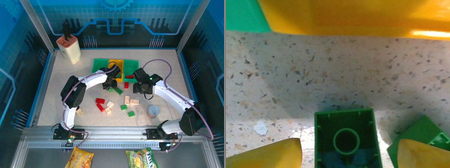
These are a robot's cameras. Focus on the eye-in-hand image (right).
How far in front of the end effector tip, along its axis, is the green square brick at pixel x=347, y=143?
About 0.6 cm
Please say whether the orange bin at pixel x=386, y=2 lies to the right of the robot's hand.
Yes
If the jaws kept going straight ahead, would they pass within 2 cm of the oblong green brick at pixel x=422, y=136?
No
Depth to the orange bin at pixel x=386, y=2, please.
About 5.8 cm
Is moving up or moving down in the wrist cam view what aims the gripper at the orange bin at pixel x=386, y=2?
Up
